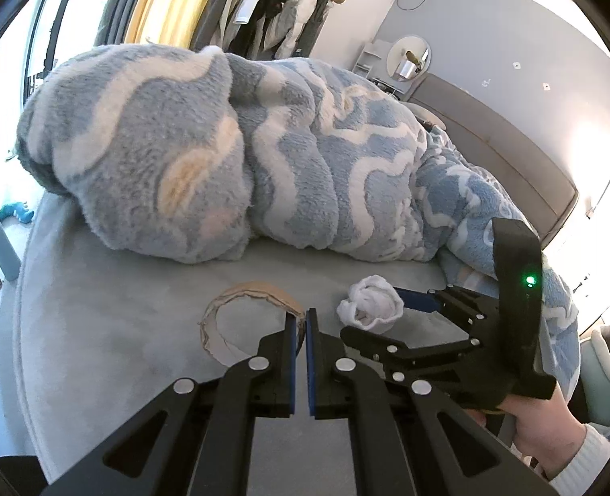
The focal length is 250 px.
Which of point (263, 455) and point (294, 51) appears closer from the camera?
point (263, 455)

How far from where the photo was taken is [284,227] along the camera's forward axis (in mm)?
199

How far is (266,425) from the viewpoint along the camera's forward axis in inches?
4.53

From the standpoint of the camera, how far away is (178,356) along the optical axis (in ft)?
0.407

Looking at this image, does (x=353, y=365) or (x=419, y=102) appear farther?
(x=419, y=102)

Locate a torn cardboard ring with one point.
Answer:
(238, 292)

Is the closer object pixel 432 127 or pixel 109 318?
pixel 109 318

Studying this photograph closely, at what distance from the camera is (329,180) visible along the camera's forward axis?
0.636 feet

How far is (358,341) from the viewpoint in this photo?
0.548ft

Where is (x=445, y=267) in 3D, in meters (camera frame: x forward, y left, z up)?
(0.354, -0.230, -0.031)

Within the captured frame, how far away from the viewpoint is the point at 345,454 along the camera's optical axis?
0.114 metres

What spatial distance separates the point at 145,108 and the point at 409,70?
2.190 metres

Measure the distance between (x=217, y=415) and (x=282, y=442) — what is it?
0.089m

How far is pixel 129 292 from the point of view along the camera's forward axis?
0.137 metres

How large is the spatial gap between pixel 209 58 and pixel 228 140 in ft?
0.187

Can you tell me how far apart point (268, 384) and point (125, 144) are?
0.379 ft

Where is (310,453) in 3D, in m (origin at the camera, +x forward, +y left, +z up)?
(0.109, -0.004, -0.122)

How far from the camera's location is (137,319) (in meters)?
0.127
